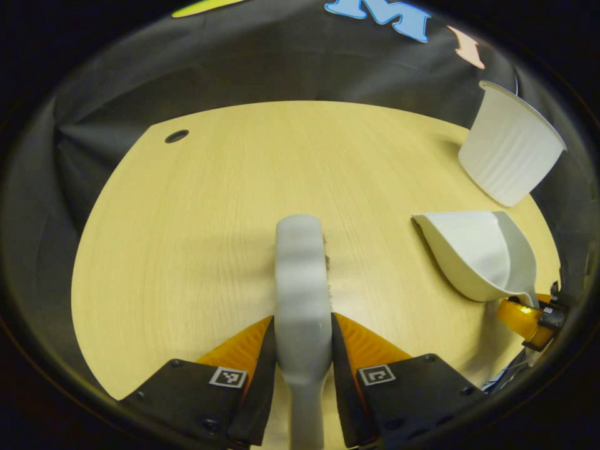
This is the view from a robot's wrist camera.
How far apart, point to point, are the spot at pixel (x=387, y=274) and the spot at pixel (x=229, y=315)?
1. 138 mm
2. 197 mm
2
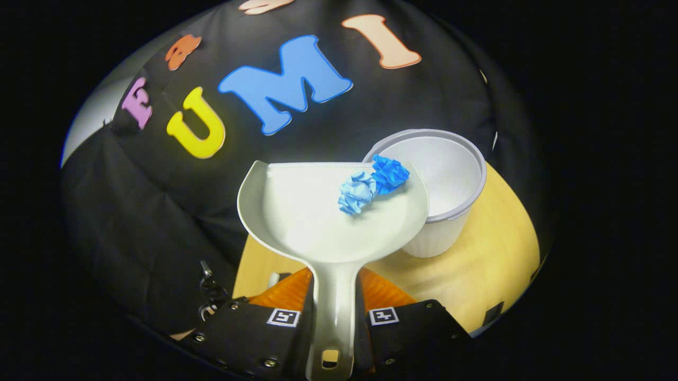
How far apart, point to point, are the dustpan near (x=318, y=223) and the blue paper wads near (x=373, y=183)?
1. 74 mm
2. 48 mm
1
